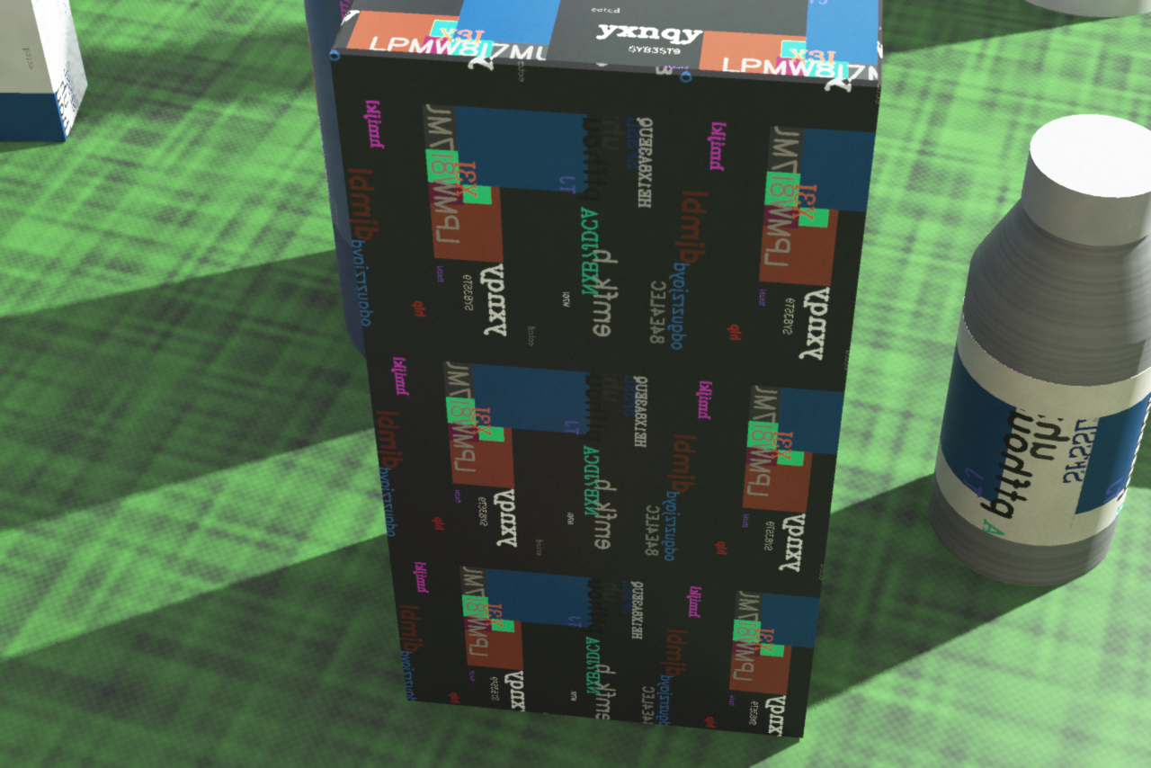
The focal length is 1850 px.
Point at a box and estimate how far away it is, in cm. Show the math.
Position in the image: (609, 339)
Endpoints: (367, 369), (847, 369)
Size in the image = 847 - 367 = 480 px
Real size ≈ 9.2 cm
Depth = focal length · real size / size in the image = 1850 · 9.2 / 480 = 35.5 cm
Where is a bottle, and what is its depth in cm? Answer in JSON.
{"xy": [1051, 362], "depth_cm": 40.7}
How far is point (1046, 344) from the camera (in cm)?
40.4
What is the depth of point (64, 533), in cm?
47.2
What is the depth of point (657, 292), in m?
0.337
